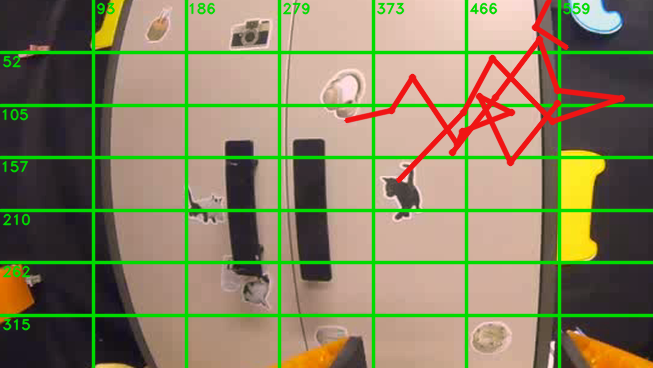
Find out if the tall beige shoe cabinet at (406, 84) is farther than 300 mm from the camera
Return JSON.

{"estimate": true}

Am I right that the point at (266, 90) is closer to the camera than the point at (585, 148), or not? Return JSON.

{"estimate": true}

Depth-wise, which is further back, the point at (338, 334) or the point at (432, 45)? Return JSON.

{"estimate": "point at (338, 334)"}

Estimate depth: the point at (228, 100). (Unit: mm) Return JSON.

{"estimate_mm": 404}

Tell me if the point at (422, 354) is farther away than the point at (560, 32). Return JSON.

{"estimate": false}

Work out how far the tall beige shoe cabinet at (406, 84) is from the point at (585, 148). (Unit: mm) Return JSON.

{"estimate_mm": 666}

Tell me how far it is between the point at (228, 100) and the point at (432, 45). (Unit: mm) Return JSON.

{"estimate_mm": 222}

